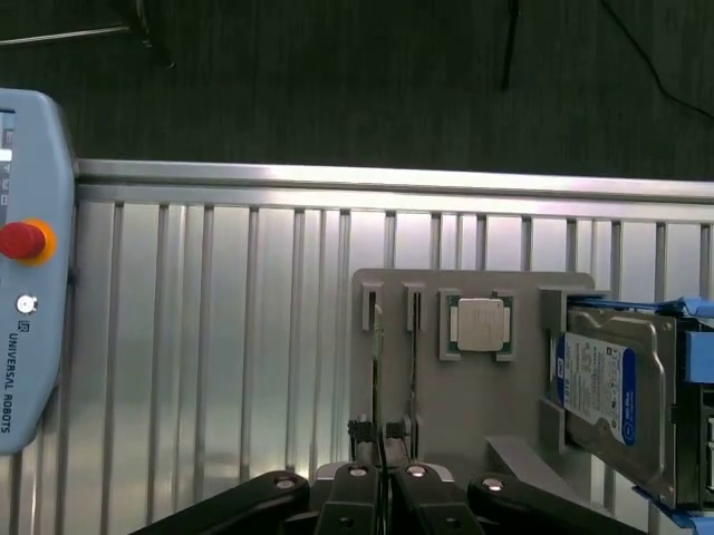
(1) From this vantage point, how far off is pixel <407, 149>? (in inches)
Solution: 48.3 inches
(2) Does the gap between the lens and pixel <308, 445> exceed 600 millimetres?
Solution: No
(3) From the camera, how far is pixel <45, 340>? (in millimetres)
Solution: 347 millimetres
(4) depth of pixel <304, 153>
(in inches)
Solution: 48.1 inches
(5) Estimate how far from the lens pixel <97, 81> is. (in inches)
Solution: 48.1 inches
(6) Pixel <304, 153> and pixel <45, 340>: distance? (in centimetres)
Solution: 96.1 centimetres
